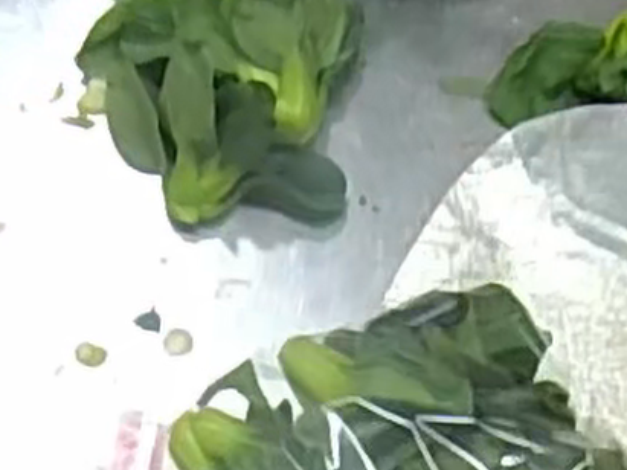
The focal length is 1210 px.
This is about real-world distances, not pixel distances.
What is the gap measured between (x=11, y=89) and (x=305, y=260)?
170 mm

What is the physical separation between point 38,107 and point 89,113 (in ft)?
0.084

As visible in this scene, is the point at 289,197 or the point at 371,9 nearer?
the point at 289,197

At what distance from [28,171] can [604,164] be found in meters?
0.269

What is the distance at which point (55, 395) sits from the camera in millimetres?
515

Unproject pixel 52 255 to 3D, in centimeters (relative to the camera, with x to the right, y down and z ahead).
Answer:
(-12.0, 1.0, 55.0)

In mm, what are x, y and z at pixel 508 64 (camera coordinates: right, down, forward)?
(97, -85, 607)

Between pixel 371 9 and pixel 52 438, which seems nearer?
pixel 52 438

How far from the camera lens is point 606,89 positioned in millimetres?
595

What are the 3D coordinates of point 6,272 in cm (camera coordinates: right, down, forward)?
(-14.0, 1.7, 54.4)

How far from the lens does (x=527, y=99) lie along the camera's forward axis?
612 millimetres

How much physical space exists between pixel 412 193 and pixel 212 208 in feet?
0.321

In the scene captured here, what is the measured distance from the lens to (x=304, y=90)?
1.869ft

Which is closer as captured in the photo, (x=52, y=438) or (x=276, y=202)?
(x=52, y=438)

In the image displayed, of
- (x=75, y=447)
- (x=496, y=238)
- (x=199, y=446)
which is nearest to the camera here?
(x=199, y=446)

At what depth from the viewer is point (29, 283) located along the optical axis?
0.543 metres

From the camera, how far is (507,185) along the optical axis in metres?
0.567

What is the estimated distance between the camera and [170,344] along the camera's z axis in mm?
532

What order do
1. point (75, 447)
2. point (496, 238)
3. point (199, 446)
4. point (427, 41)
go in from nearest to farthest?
1. point (199, 446)
2. point (75, 447)
3. point (496, 238)
4. point (427, 41)

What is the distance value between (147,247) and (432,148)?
0.149 meters

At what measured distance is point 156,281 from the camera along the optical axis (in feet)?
1.790

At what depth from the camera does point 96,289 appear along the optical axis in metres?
0.543

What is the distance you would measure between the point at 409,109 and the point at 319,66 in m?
0.054
